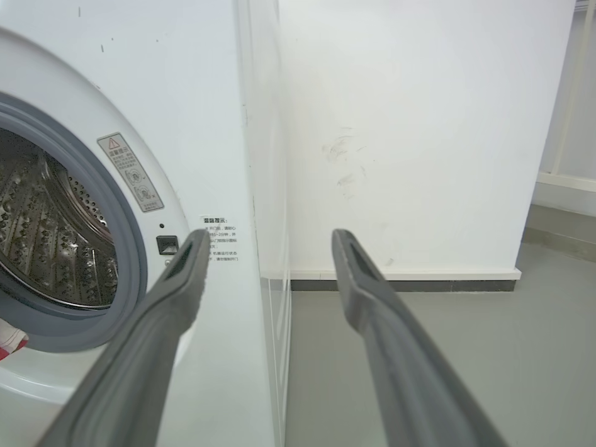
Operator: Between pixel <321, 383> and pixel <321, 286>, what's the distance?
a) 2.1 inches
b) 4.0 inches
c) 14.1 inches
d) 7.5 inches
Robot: c
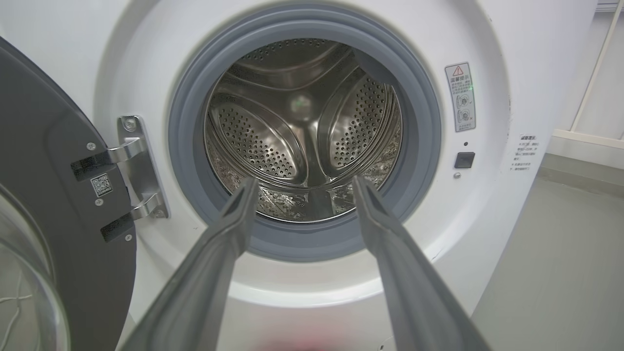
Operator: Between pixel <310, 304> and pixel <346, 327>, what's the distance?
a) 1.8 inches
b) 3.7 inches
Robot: b
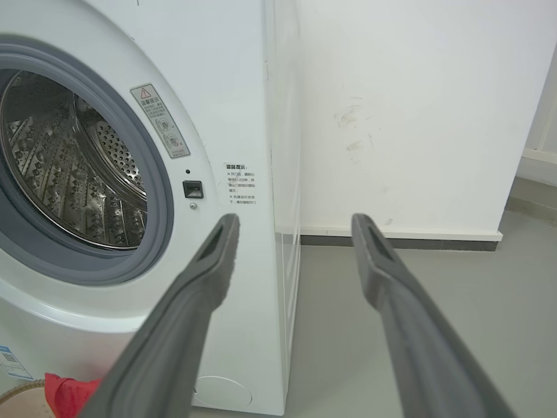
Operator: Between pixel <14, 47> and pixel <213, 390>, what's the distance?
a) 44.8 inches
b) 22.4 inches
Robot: b
